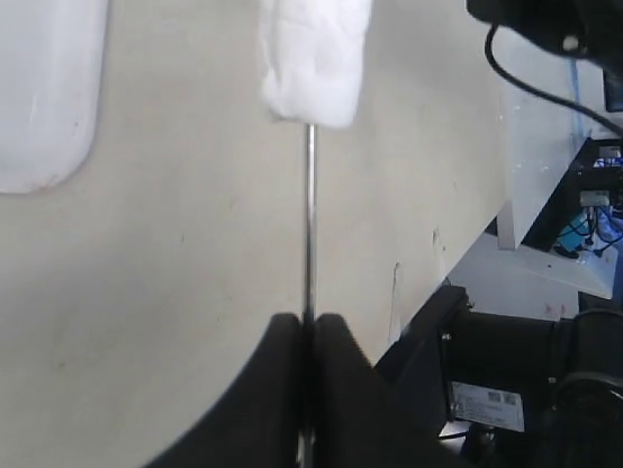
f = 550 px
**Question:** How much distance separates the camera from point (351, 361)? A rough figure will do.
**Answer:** It's 10 centimeters away.

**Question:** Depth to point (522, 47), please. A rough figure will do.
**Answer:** Approximately 93 centimeters.

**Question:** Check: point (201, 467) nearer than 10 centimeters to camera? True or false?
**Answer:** true

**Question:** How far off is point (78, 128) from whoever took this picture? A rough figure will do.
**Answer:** It's 21 centimeters away.

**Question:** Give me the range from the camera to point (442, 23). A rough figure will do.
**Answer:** Looks like 60 centimeters.

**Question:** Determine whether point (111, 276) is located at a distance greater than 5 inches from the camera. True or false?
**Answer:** true

